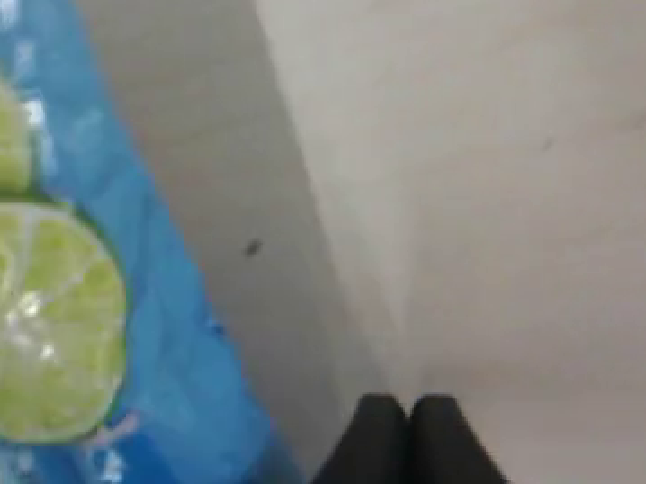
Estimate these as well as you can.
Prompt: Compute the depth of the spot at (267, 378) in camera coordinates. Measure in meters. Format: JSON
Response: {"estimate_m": 0.141}

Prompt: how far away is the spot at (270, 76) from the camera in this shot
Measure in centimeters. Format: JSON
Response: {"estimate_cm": 12.9}

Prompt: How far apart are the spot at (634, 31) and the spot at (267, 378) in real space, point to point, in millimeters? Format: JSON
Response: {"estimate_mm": 75}

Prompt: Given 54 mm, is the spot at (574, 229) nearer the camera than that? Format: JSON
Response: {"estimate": false}

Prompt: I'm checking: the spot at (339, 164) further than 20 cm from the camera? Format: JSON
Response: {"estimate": false}

